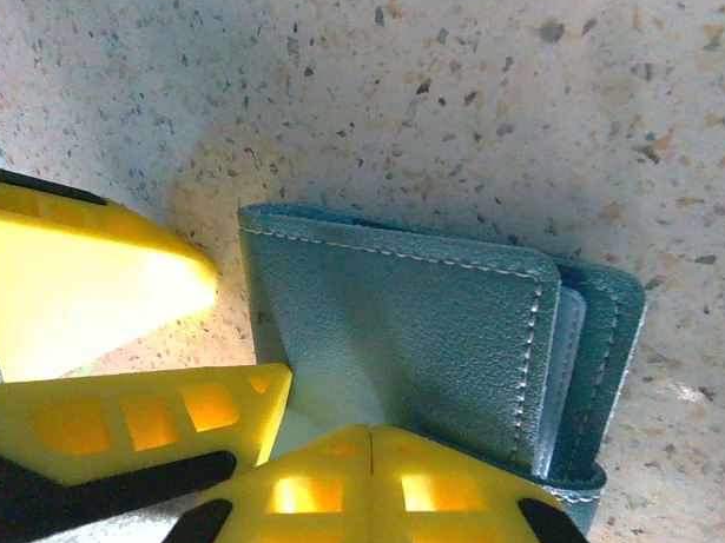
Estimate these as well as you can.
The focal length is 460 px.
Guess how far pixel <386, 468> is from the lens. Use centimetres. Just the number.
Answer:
7.1
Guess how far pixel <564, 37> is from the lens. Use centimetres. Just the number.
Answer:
7.2
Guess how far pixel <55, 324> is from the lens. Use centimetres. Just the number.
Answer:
11.8
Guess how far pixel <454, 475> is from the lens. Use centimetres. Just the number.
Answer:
7.0
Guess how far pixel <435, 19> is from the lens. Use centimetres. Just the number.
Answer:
8.1
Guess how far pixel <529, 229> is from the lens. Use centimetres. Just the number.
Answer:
8.5
